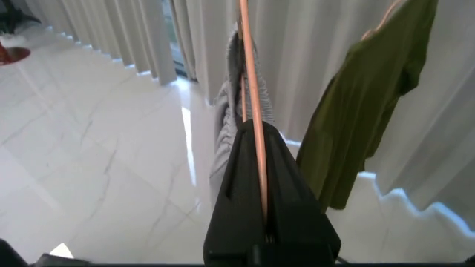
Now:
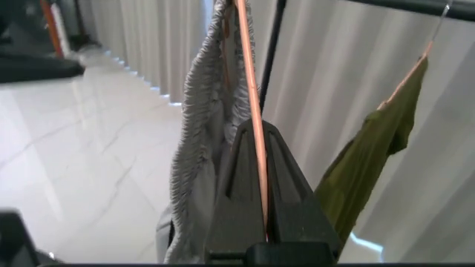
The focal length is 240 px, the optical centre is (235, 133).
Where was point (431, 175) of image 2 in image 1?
[419, 97]
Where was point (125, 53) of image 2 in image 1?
[72, 27]
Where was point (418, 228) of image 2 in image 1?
[409, 149]
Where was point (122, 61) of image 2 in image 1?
[71, 36]
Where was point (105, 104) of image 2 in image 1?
[66, 88]
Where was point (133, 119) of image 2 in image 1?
[103, 98]
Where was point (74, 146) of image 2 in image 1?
[48, 141]
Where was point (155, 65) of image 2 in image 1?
[110, 33]
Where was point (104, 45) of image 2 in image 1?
[42, 20]
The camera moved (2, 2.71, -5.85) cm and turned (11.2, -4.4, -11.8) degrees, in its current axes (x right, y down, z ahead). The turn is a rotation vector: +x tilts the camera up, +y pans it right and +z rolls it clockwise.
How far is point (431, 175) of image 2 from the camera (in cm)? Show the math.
Same point in image 1: (419, 97)
Lens distortion: too large to triangulate
Depth by eye ≈ 94.8 cm
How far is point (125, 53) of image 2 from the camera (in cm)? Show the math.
Same point in image 1: (72, 27)
Lens distortion: small
With the camera's turn undone = (72, 27) rotated by (-11.2, 4.4, 11.8) degrees = (125, 57)
Disparity in y = 57 - 53 = 4 px, too small to triangulate
Depth by eye ≈ 286.9 cm
